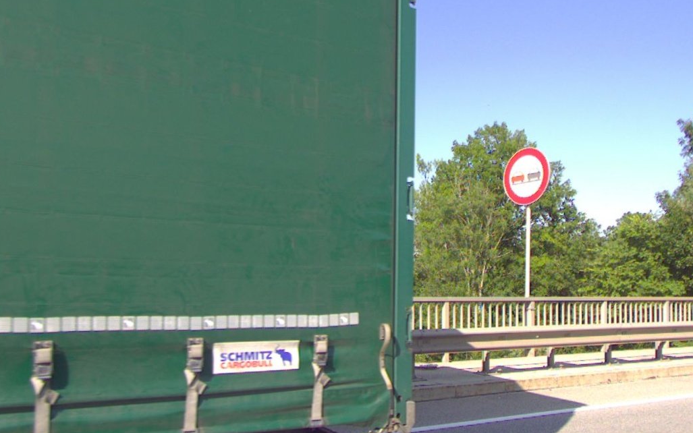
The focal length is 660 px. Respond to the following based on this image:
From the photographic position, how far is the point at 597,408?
24.4 feet

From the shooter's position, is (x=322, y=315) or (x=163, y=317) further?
(x=322, y=315)

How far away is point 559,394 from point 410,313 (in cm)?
572

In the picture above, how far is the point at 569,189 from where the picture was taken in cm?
6600

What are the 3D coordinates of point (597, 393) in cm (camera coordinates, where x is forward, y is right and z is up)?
(838, 320, -218)

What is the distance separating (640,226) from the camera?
43.1 meters

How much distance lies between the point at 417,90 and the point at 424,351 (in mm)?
1218

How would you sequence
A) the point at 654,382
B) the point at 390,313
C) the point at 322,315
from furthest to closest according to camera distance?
1. the point at 654,382
2. the point at 390,313
3. the point at 322,315

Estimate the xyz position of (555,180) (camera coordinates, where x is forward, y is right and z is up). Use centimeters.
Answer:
(6558, 2034, 329)

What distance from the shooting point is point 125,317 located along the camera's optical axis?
2.42 meters

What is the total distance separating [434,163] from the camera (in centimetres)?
332

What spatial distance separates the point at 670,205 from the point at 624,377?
36.8 m

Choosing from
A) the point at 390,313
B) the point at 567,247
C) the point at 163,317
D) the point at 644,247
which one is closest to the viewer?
the point at 163,317

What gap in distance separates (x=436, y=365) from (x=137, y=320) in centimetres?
147

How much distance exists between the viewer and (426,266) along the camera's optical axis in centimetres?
327

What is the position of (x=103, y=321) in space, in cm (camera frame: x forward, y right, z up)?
(239, -89, -37)

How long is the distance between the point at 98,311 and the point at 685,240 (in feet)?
142

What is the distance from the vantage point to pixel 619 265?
141ft

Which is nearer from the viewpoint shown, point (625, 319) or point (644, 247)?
point (625, 319)

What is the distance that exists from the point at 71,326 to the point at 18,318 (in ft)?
0.60

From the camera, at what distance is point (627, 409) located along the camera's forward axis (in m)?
7.47

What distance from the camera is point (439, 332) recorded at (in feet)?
10.9

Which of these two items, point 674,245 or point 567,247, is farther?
point 567,247
